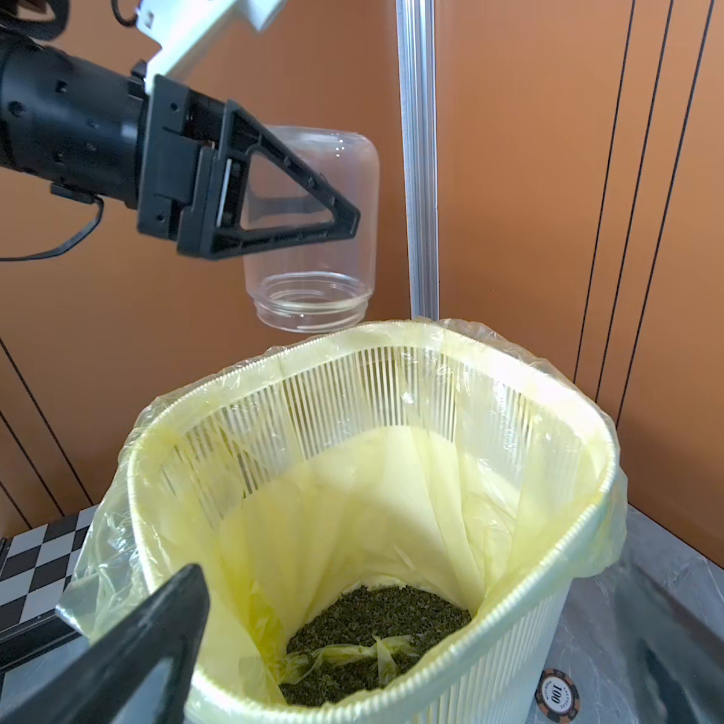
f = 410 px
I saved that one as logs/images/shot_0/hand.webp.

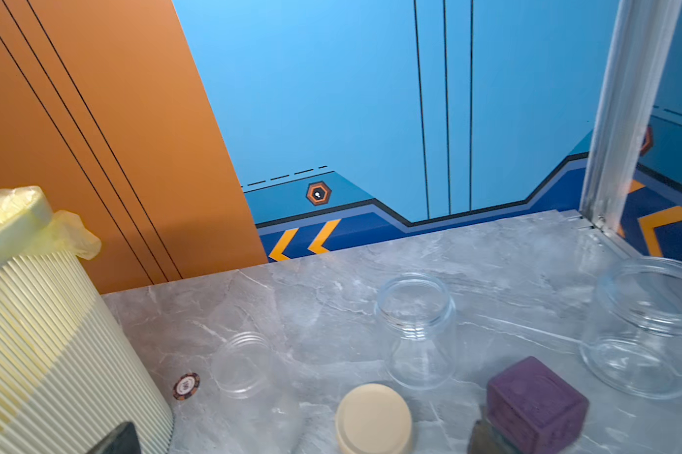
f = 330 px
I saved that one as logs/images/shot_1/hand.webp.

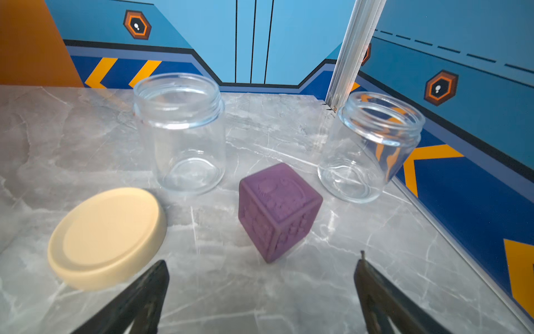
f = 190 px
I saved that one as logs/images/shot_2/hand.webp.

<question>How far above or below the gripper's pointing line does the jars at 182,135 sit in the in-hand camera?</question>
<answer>Up: 3.3 centimetres</answer>
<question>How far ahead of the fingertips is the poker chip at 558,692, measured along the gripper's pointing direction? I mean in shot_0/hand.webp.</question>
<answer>14.9 centimetres</answer>
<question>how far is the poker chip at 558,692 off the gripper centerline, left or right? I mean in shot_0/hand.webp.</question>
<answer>Right: 14.0 centimetres</answer>
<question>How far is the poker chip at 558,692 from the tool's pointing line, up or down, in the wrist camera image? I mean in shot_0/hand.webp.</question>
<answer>Down: 35.1 centimetres</answer>
